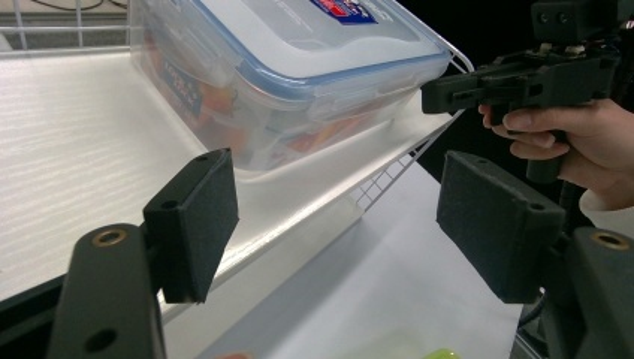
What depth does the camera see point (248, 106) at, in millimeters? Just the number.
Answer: 135
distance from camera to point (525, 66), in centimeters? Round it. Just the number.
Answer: 26
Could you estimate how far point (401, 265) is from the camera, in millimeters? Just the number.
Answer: 461
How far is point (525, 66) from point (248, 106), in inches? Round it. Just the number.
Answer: 10
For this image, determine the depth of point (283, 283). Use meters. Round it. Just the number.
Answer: 0.37
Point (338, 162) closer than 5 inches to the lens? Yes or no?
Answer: No.
